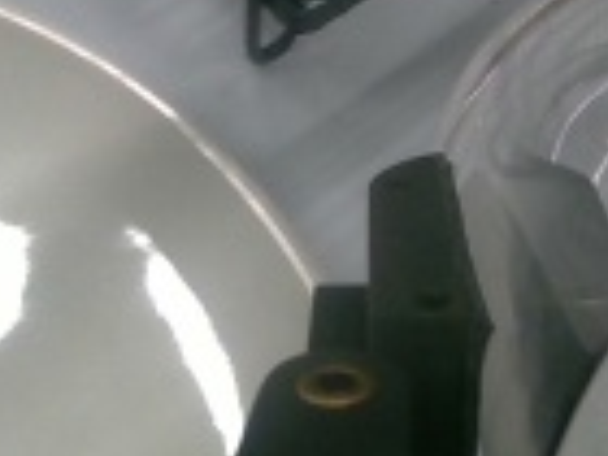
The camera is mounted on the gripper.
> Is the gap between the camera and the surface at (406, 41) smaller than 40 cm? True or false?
True
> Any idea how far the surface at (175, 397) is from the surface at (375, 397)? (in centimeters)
9.0 cm
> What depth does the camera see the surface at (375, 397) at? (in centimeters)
7.2 cm
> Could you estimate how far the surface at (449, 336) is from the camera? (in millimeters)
79 mm
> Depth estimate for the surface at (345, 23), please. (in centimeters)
19.2 cm
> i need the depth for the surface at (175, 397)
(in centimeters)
15.7 cm
